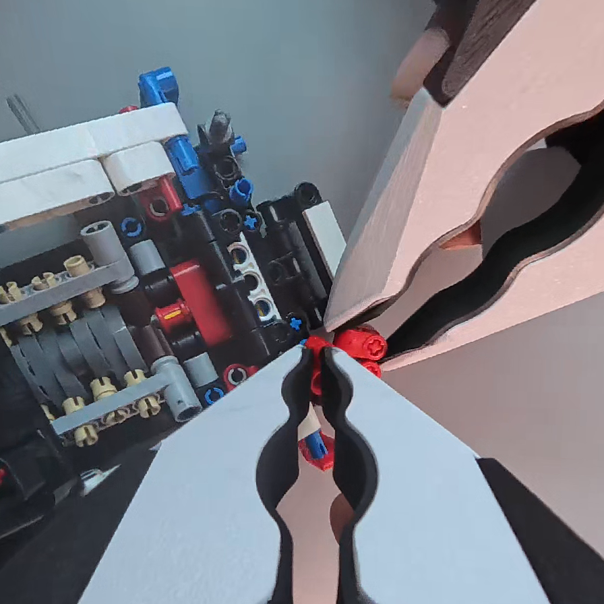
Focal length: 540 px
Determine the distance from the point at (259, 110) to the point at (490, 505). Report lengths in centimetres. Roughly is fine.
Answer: 15 cm
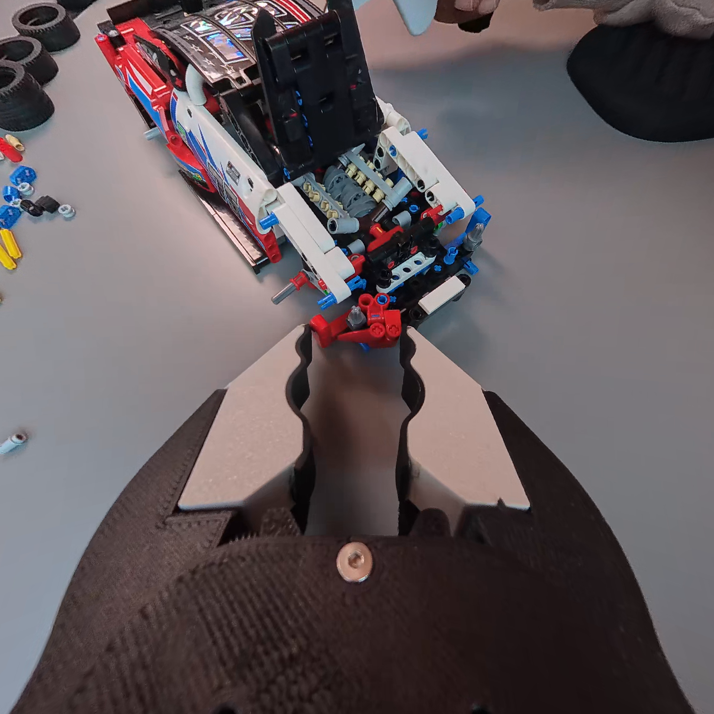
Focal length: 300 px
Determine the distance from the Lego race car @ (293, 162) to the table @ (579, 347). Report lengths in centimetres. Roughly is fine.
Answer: 18 cm
